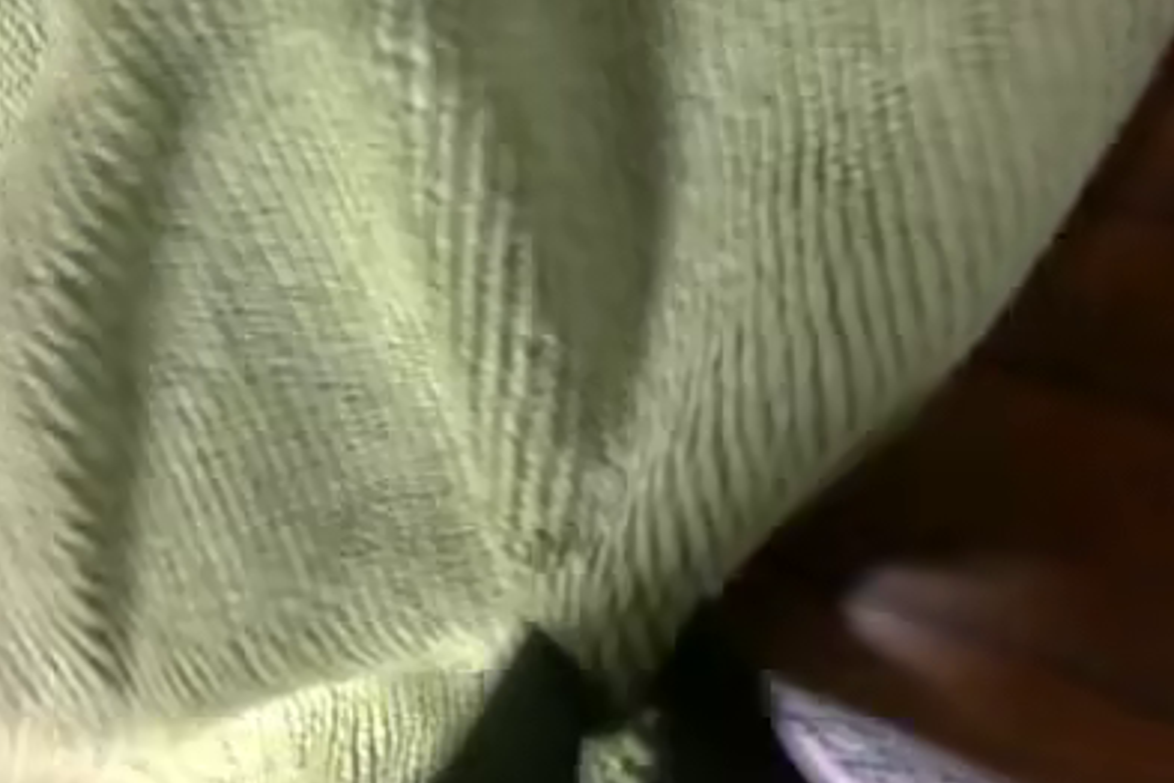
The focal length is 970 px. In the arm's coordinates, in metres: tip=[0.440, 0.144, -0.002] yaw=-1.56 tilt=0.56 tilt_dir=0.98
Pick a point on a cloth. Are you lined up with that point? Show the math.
Cloth: at (422, 210)
Going straight down, the gripper lands at: (630, 637)
Offset right in the picture ≈ -0.022 m
Offset up in the picture ≈ 0.042 m
Picture right, in the arm's axes = (cos(yaw), sin(yaw)) = (cos(-1.56), sin(-1.56)) = (0.011, -1.000)
Picture up, in the arm's axes = (-sin(yaw), cos(yaw)) = (1.000, 0.011)
Move = offset right * picture right + offset up * picture up = -0.022 * (0.011, -1.000) + 0.042 * (1.000, 0.011) = (0.042, 0.022) m
Goal = tip + move = (0.440, 0.144) + (0.042, 0.022) = (0.482, 0.166) m
Length of the move = sqrt(0.042^2 + 0.022^2) = 0.047 m
Lined up (within 0.02 m)? 0.047 >= 0.02, so no
